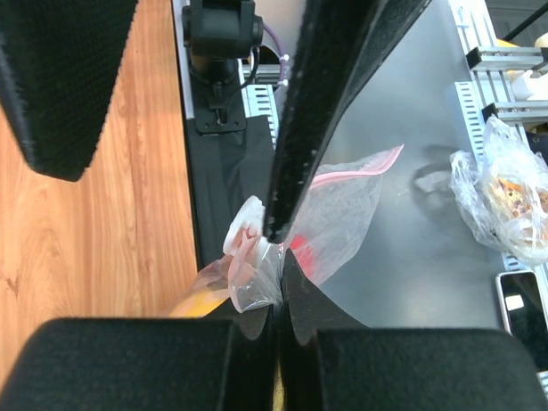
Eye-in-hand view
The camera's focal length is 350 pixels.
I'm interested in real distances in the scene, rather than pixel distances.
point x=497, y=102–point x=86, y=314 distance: 70.1 centimeters
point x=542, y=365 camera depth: 51.1 centimeters
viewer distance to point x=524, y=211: 48.4 centimeters
